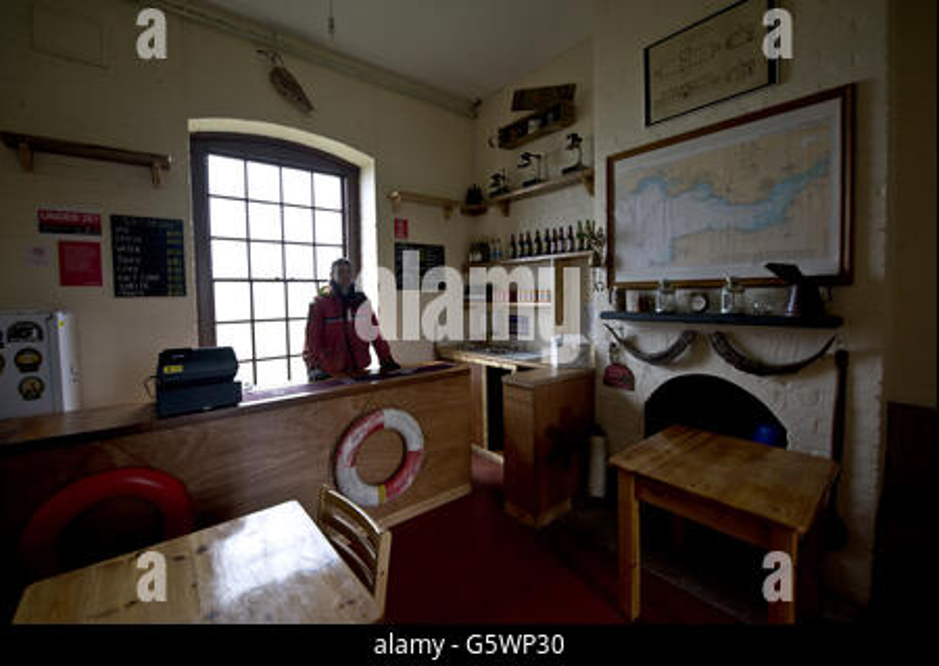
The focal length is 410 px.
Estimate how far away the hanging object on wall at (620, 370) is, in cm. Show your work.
Edges: (615, 343), (615, 388)
Physical size ≈ 29.0 cm
Apparent size = 388 − 343 = 45 px
Depth = focal length × physical size / apparent size = 410 × 29.0 / 45 = 264.2 cm
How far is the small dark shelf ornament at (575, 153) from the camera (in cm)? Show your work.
Edges: (570, 132), (574, 172)
Physical size ≈ 30.6 cm
Apparent size = √((574 − 570)² + (172 − 132)²) = 40 px
Depth = focal length × physical size / apparent size = 410 × 30.6 / 40 = 313.6 cm
